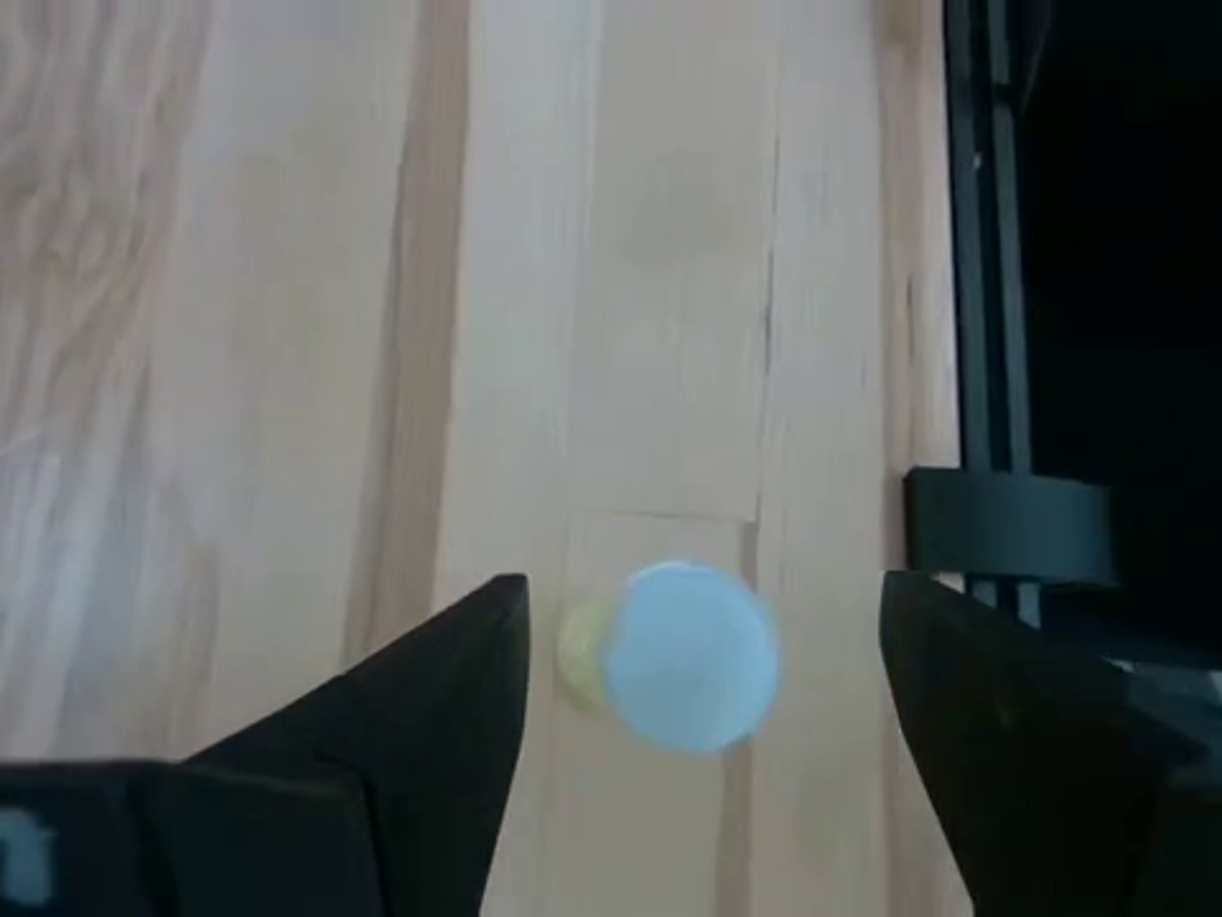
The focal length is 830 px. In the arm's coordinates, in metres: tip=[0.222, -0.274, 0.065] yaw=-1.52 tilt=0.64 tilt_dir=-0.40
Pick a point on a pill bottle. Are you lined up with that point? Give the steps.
Pill bottle: pixel (683, 661)
Spot straight below the gripper: (682, 615)
Error right in the image: about 0.001 m
Error up in the image: about -0.007 m
Image right, in the arm's axes = (cos(yaw), sin(yaw)) = (cos(-1.52), sin(-1.52)) = (0.051, -0.999)
Image up, in the arm's axes = (-sin(yaw), cos(yaw)) = (0.999, 0.051)
Move = error right * image right + error up * image up = 0.001 * (0.051, -0.999) + (-0.007) * (0.999, 0.051) = (-0.007, -0.001) m
Goal = tip + move = (0.222, -0.274) + (-0.007, -0.001) = (0.215, -0.275) m
Length of the move = sqrt((-0.007)^2 + (-0.001)^2) = 0.007 m
Lined up (within 0.02 m)? 0.007 < 0.02, so yes
